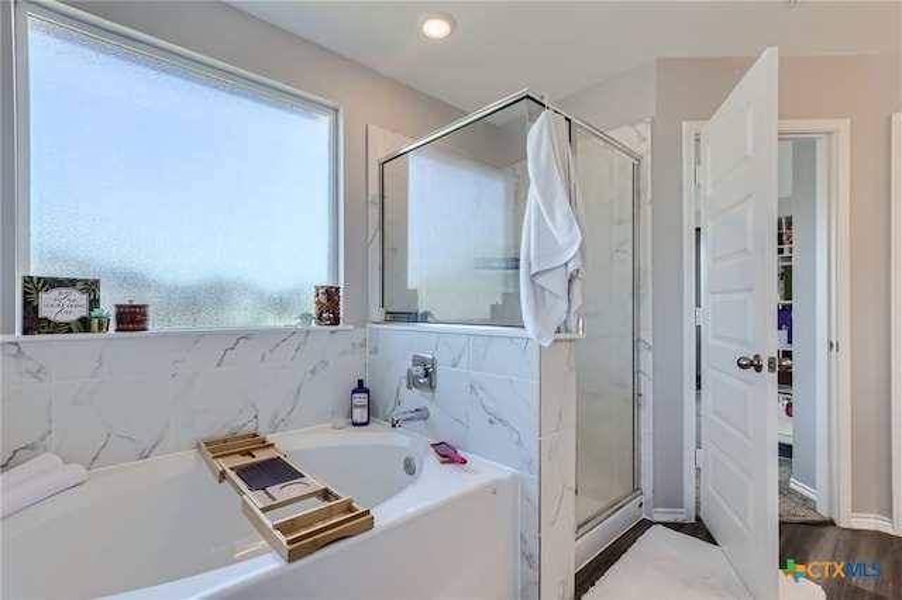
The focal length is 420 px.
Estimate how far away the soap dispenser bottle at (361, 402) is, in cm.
206.1
